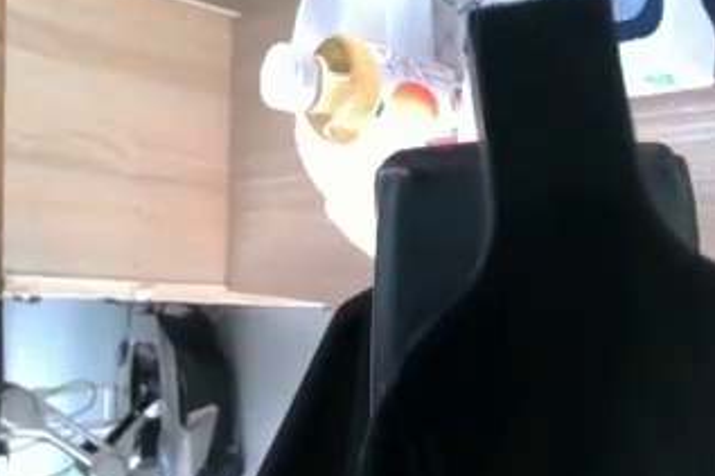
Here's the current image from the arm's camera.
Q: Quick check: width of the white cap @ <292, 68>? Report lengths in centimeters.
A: I'd estimate 3.7 centimeters.
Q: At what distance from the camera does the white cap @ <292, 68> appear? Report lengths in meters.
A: I'd estimate 0.457 meters.
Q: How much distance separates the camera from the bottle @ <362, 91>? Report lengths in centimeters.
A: The camera is 47.5 centimeters from the bottle @ <362, 91>.
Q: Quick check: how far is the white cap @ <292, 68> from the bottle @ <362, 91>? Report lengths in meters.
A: Roughly 0.046 meters.
